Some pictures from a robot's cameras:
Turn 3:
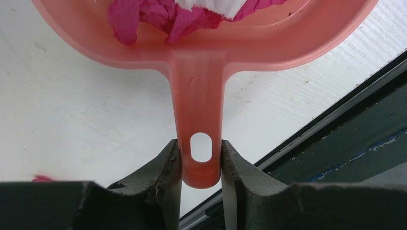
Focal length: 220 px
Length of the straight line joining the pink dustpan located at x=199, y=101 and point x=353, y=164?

Around 25.0 cm.

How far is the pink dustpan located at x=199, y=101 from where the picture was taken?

Maybe 11.6 cm.

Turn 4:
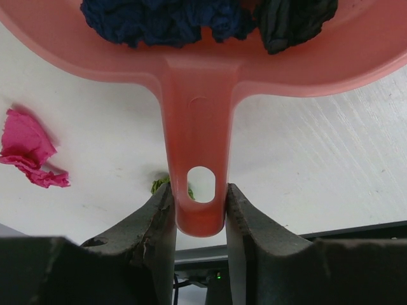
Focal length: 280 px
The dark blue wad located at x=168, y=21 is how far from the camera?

Around 9.1 cm.

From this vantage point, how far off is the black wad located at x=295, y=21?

That's 8.9 cm.

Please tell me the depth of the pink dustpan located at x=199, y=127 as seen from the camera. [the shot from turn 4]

10.7 cm or so.

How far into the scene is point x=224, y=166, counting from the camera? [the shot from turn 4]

Depth: 11.6 cm.

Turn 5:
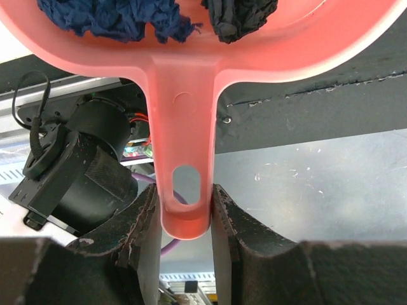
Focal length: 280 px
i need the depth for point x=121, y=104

27.9 cm or so.

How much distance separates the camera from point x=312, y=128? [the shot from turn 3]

The camera is 21.6 cm from point x=312, y=128.

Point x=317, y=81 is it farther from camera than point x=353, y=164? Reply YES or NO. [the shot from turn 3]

NO

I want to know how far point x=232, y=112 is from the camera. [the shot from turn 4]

Close to 10.4 cm.

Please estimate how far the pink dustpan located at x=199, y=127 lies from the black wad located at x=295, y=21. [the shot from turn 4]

Estimated: 4.9 cm.

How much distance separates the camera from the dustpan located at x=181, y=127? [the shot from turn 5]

I'd estimate 11.1 cm.

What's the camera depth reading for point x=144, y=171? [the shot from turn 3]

Its depth is about 8.7 cm.

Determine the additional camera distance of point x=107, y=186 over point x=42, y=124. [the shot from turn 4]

Roughly 5.2 cm.

